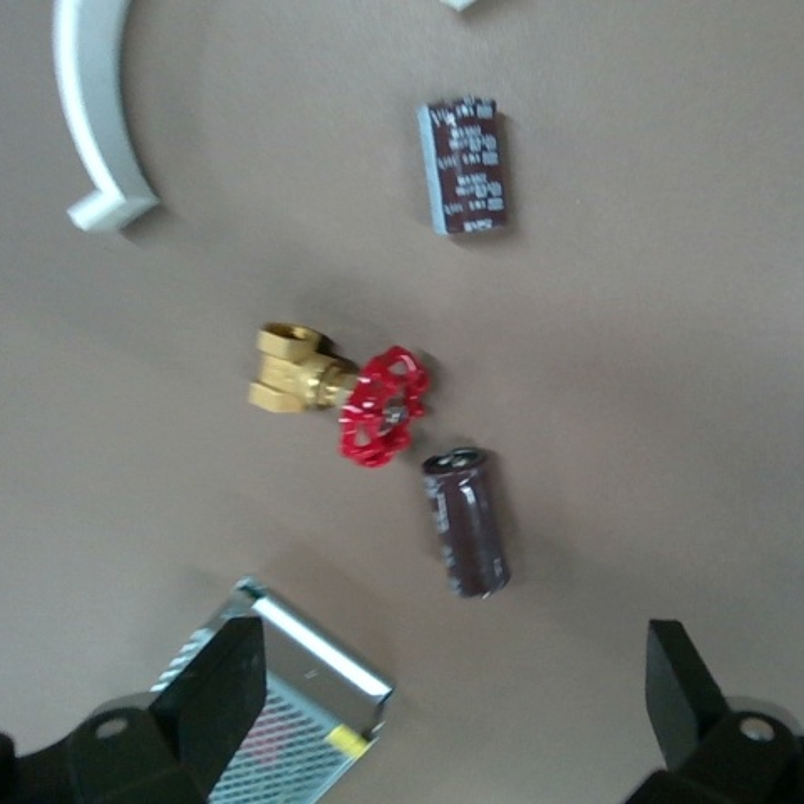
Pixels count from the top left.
For alignment with the white curved strip at x=86, y=42, how should the TCP move across and up or down in its own frame?
Answer: 14.7 centimeters left / 19.5 centimeters up.
How far is the dark brown cylindrical electrolytic capacitor at x=454, y=476 displaced sideways from the gripper fingers?
Answer: 0.7 centimeters left.
vertical offset of the dark brown cylindrical electrolytic capacitor at x=454, y=476 from the tool axis in the gripper's own frame?
Answer: 2.4 centimeters up.
Would the white curved strip at x=86, y=42 remain out ahead of the end effector after it moves 4 centimeters forward? Reply YES or NO.
Answer: YES.
how far forward must the claw go to be level with the dark brown cylindrical electrolytic capacitor at x=454, y=476
Answer: 11.4 centimeters.
Operator check: the red handwheel left or right of TCP?
Answer: Left.
The red handwheel — depth?
Answer: 25.2 centimeters.
